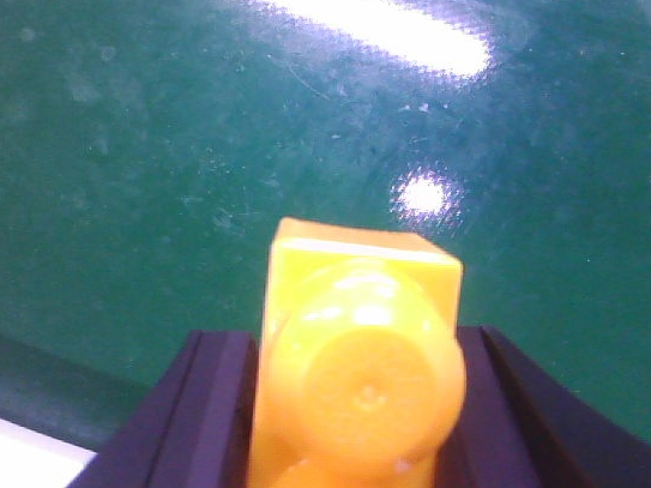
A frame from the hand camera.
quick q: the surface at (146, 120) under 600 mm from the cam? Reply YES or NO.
YES
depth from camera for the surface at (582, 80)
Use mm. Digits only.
328
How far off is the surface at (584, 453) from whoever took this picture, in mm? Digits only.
75
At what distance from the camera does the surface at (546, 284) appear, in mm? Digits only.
302
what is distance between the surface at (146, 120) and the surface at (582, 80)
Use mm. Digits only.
237
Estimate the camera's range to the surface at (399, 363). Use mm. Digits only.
80
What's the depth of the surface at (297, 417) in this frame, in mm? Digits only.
82
